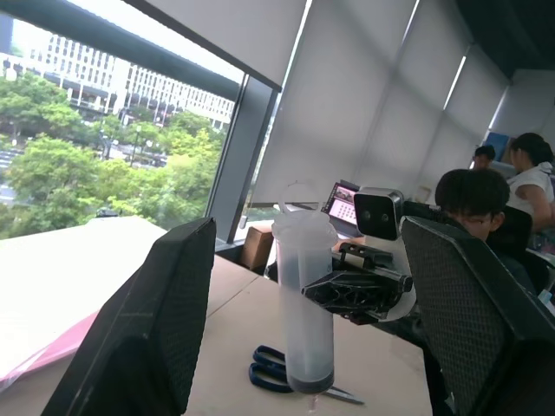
Input: Depth reading at the surface at 137,42?
1: 456 mm
2: 4501 mm
3: 978 mm
4: 2098 mm
Output: 3
Input: Depth of the surface at 198,304 from the viewer?
1: 572 mm
2: 158 mm
3: 83 mm
4: 300 mm
Output: 3
Input: Give me the depth of the surface at 231,282.
1: 1367 mm
2: 386 mm
3: 205 mm
4: 726 mm
Output: 4
Input: Is the separation between the surface at 197,333 and the camera under 200 mm?
1: No
2: Yes
Output: 2
Input: How far back from the lens is the surface at 113,22?
1: 2774 mm
2: 913 mm
3: 1591 mm
4: 524 mm
Output: 2
